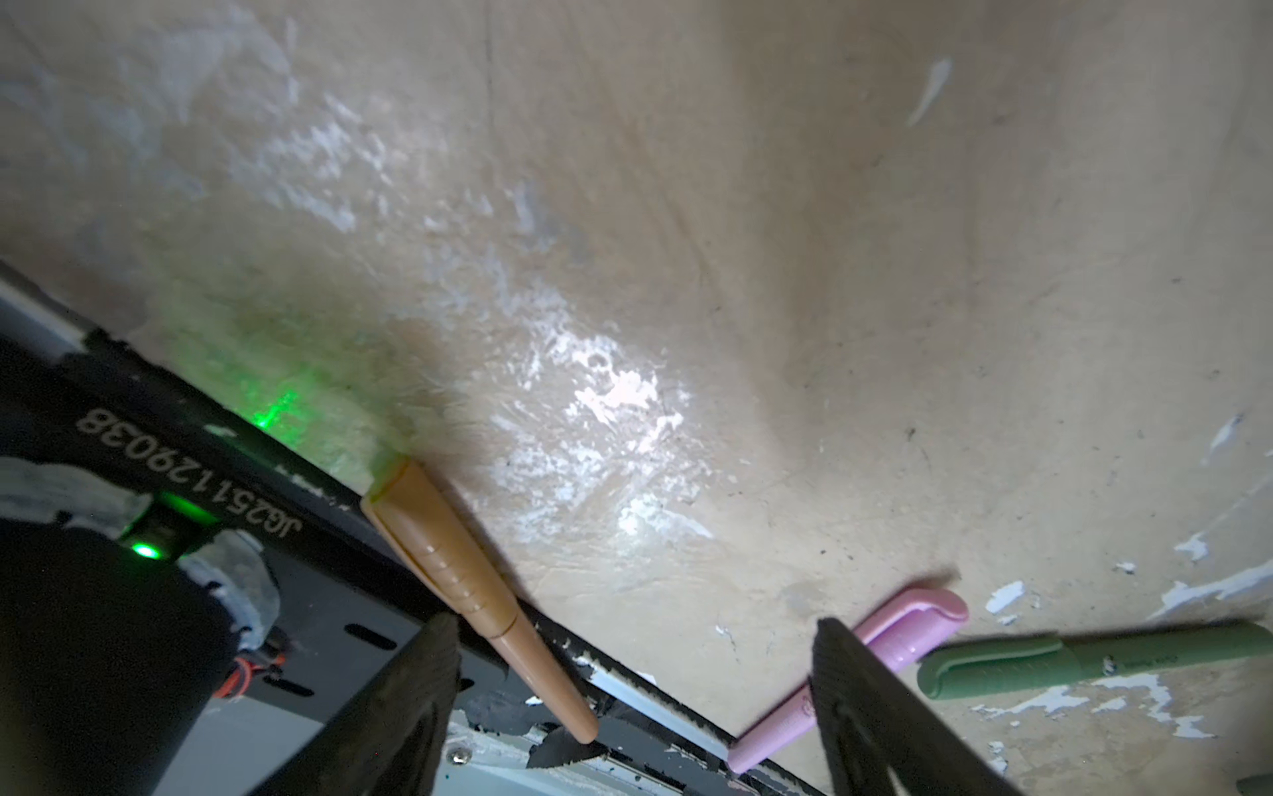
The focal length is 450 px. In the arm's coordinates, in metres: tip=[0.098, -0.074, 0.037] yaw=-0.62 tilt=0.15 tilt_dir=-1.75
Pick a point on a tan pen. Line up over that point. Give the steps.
Tan pen: pixel (408, 512)
Spot straight below the gripper: (621, 518)
Gap right in the picture ≈ -0.050 m
Gap up in the picture ≈ 0.016 m
Picture right, in the arm's axes = (cos(yaw), sin(yaw)) = (cos(-0.62), sin(-0.62)) = (0.814, -0.581)
Picture up, in the arm's axes = (-sin(yaw), cos(yaw)) = (0.581, 0.814)
Move = gap right * picture right + gap up * picture up = -0.050 * (0.814, -0.581) + 0.016 * (0.581, 0.814) = (-0.031, 0.042) m
Target = tip + move = (0.098, -0.074) + (-0.031, 0.042) = (0.067, -0.032) m
Distance to move = sqrt((-0.031)^2 + 0.042^2) = 0.052 m
Lined up before the move (within 0.02 m)? 0.052 >= 0.02, so no
